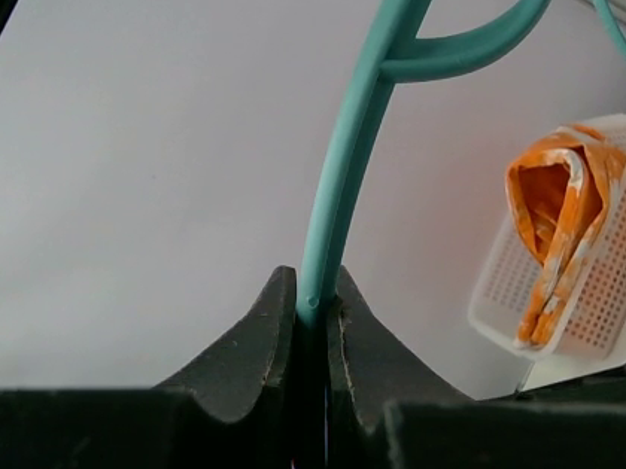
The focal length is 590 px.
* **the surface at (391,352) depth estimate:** 9.0 cm
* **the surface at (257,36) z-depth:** 87.1 cm
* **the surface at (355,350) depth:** 9.0 cm
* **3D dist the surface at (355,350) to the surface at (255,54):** 84.2 cm
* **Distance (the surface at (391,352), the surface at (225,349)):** 2.5 cm
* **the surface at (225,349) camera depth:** 9.2 cm
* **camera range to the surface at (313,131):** 90.1 cm
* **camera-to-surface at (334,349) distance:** 9.2 cm
